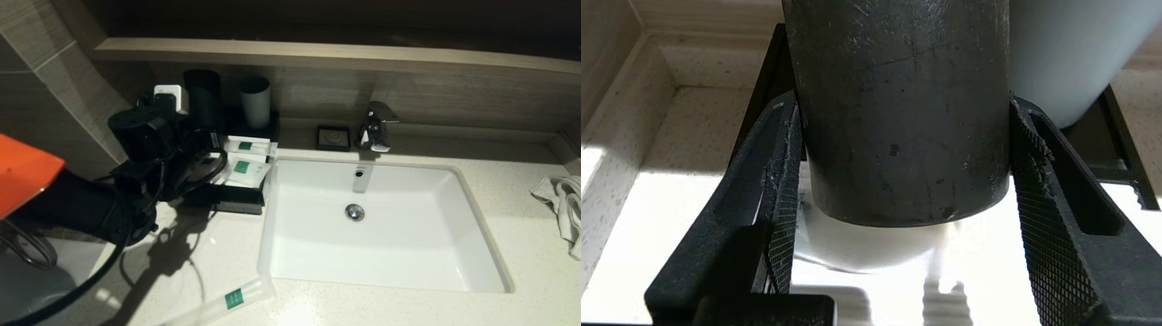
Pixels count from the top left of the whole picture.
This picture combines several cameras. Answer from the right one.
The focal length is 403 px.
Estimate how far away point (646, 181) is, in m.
0.269
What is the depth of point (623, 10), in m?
0.269
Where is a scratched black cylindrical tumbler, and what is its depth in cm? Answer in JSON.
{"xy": [900, 54], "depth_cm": 8.7}
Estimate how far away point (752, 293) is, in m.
0.068
